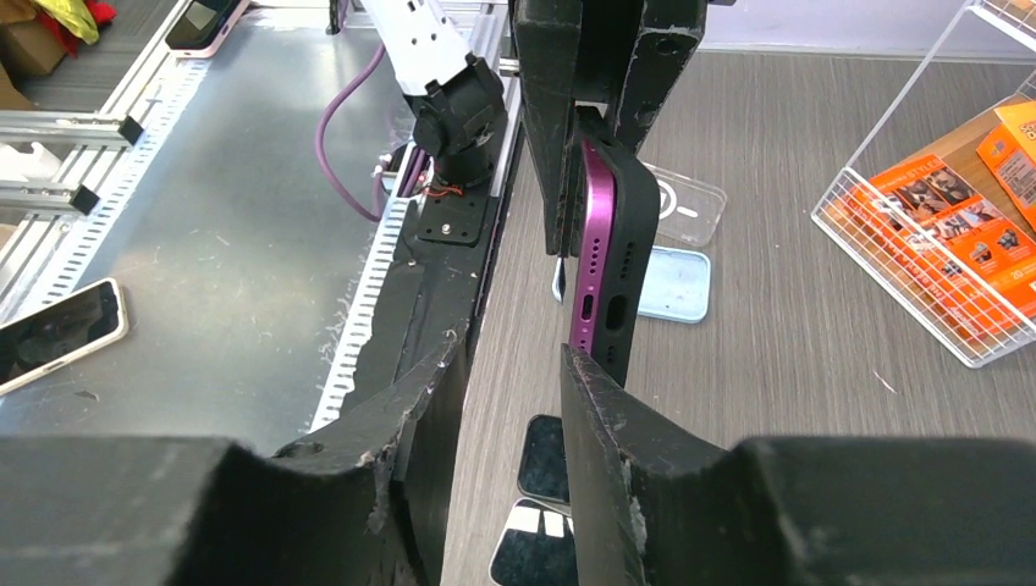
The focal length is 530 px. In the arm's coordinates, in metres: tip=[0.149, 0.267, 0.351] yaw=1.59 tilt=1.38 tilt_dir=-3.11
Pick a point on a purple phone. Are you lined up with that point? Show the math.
Purple phone: pixel (599, 173)
Spot straight below the gripper: (543, 506)
Offset right in the image ≈ 0.027 m
Offset up in the image ≈ 0.043 m
Image right, in the arm's axes = (cos(yaw), sin(yaw)) = (cos(1.59), sin(1.59)) = (-0.019, 1.000)
Image up, in the arm's axes = (-sin(yaw), cos(yaw)) = (-1.000, -0.019)
Move = offset right × image right + offset up × image up = 0.027 × (-0.019, 1.000) + 0.043 × (-1.000, -0.019) = (-0.044, 0.026) m
New position = tip + move = (0.149, 0.267) + (-0.044, 0.026) = (0.105, 0.293) m
Distance to move = √((-0.044)² + 0.026²) = 0.051 m
Lined up (within 0.02 m)? 0.051 ≥ 0.02, so no
